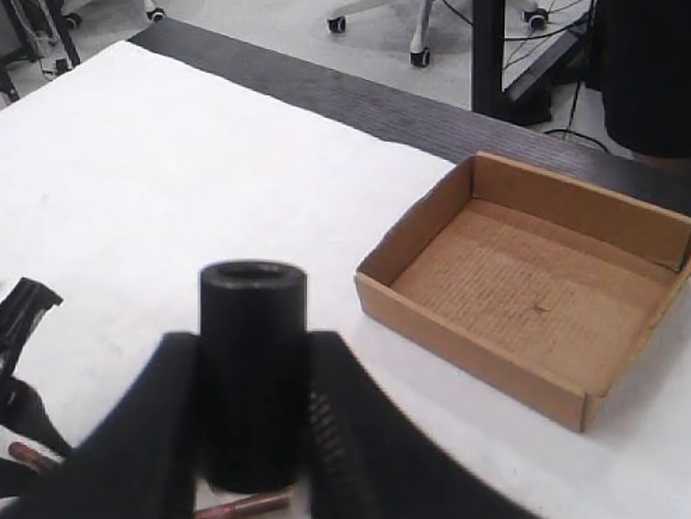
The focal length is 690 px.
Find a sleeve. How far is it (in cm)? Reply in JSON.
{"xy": [251, 351], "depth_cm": 10.4}
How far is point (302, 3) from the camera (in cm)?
245.6
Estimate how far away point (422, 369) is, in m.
0.438
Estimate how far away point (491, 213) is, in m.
0.524
